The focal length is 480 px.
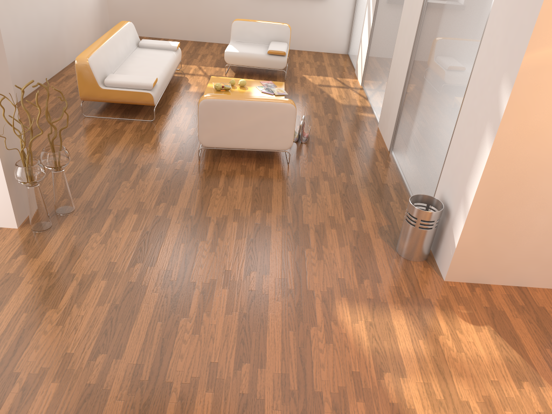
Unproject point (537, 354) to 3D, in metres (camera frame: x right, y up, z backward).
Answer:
(1.60, -0.90, -2.93)

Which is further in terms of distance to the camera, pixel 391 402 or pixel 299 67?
pixel 299 67

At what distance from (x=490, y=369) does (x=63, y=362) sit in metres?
2.42

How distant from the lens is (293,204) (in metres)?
4.17

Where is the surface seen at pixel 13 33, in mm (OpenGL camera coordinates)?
(-2944, 1945, -5366)

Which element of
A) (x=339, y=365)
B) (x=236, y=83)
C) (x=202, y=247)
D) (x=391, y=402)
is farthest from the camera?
(x=236, y=83)

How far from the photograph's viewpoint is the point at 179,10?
833cm

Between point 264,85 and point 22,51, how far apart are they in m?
2.91

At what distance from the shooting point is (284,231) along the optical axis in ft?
12.5

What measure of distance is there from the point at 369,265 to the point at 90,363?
1982 millimetres

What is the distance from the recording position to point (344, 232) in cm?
387

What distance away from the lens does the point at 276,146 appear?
4.64m

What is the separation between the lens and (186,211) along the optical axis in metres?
3.94

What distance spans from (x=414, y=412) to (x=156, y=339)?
1.48 m

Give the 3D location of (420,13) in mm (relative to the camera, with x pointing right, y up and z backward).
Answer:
(1359, 1822, -4506)

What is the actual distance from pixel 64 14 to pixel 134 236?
460 centimetres

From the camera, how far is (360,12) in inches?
306

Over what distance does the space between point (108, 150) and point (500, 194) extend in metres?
3.56

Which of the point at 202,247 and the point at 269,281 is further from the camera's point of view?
the point at 202,247

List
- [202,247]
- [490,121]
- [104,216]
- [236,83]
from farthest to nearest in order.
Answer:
1. [236,83]
2. [104,216]
3. [202,247]
4. [490,121]

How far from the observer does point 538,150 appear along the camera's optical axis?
2892 millimetres

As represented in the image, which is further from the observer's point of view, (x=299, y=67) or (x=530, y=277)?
(x=299, y=67)

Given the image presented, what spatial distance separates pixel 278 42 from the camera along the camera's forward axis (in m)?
7.24
